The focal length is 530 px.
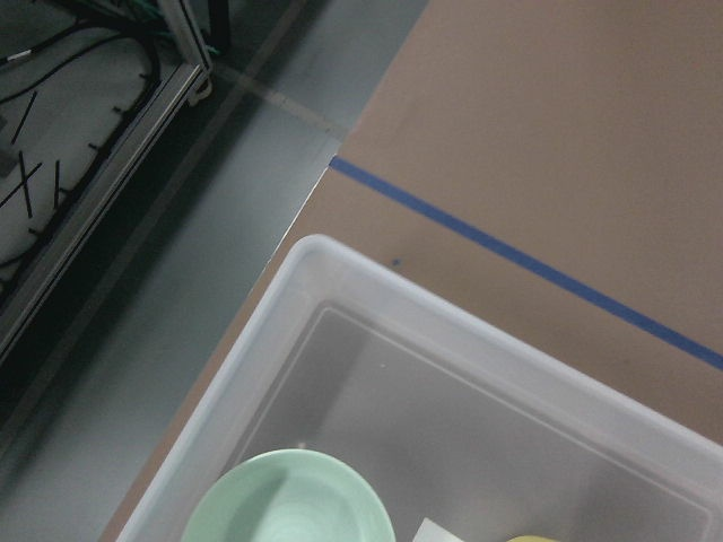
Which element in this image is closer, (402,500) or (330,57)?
(402,500)

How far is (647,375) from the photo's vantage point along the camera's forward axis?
1.180 ft

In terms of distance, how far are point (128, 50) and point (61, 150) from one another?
0.28 m

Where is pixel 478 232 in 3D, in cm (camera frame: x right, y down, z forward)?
(8.5, -3.1, 38.3)

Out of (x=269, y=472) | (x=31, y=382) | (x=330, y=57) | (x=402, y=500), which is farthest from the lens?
(x=330, y=57)

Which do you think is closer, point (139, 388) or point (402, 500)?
point (402, 500)

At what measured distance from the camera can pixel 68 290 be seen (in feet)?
4.06

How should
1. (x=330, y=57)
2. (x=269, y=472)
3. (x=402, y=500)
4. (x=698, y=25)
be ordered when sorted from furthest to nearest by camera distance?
(x=330, y=57), (x=698, y=25), (x=402, y=500), (x=269, y=472)

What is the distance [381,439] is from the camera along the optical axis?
346 millimetres

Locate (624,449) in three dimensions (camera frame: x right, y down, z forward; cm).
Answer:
(17.3, 11.6, 34.6)

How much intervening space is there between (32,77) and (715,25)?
1.33 metres

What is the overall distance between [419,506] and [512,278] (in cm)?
16.6

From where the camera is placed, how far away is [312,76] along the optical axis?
137.7 centimetres

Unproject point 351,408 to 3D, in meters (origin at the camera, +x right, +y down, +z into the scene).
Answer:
(-0.007, 0.090, 0.350)

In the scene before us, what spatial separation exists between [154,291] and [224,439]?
1004mm

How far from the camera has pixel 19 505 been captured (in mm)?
1125

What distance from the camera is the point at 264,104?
1.36m

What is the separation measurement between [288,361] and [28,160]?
43.43 inches

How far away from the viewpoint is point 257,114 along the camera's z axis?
135.0 centimetres

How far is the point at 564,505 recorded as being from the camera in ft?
1.10

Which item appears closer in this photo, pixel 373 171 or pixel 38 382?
pixel 373 171

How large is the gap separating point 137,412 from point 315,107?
0.85 m

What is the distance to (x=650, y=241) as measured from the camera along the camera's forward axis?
0.38m
